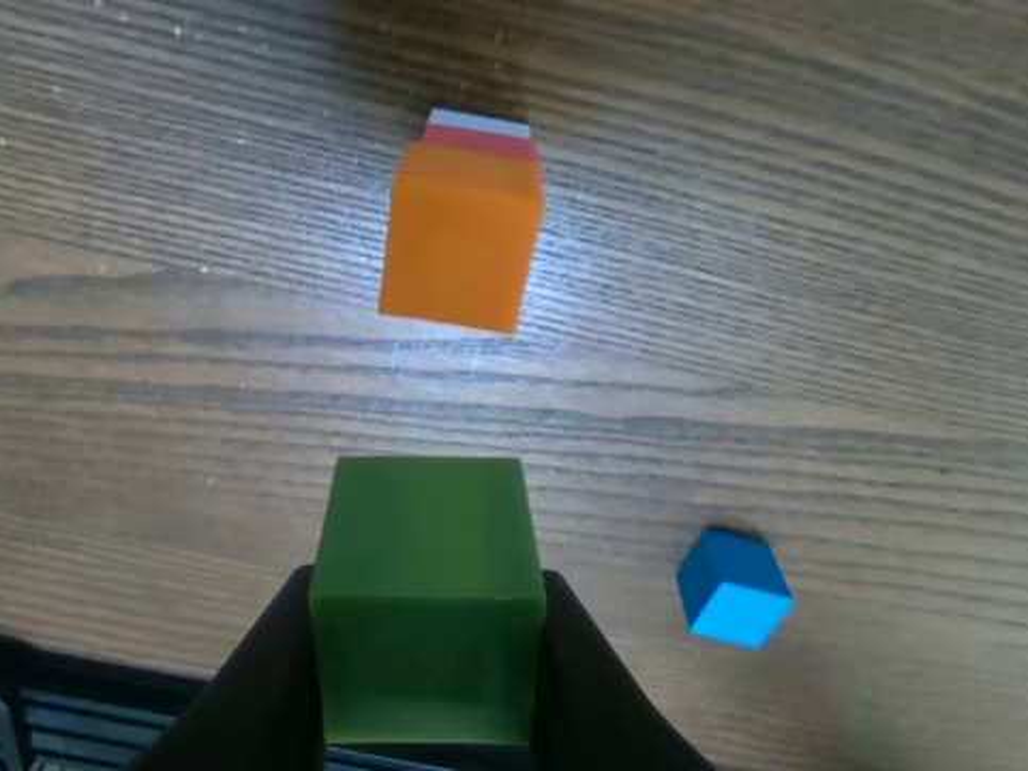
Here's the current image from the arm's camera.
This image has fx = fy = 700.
Q1. Does the orange cube near (465, 215) measure wider than 1 centimetre?
1) No
2) Yes
A1. 2

Q2. Getting the orange cube near (465, 215) to the blue cube near (733, 587) means moving it which way on screen, right or left?
1) left
2) right
A2. 2

Q3. Which way across the photo must the green cube near (429, 590) be dragged so that it reaches the blue cube near (733, 587)? Select right or left.
1) right
2) left
A3. 1

Q4. To get to the orange cube near (465, 215), does the blue cube near (733, 587) need to travel up or down in the frame?
1) down
2) up
A4. 2

Q5. Which way does the orange cube near (465, 215) have to go in the picture to reach the green cube near (429, 590)? Up or down?
1) down
2) up
A5. 1

Q6. Look at the blue cube near (733, 587). Is the orange cube near (465, 215) closer to the camera than that, or farther?
1) farther
2) closer
A6. 2

Q7. Would you say the blue cube near (733, 587) is closer to the viewer than the green cube near (429, 590), or farther from the viewer?
1) farther
2) closer
A7. 1

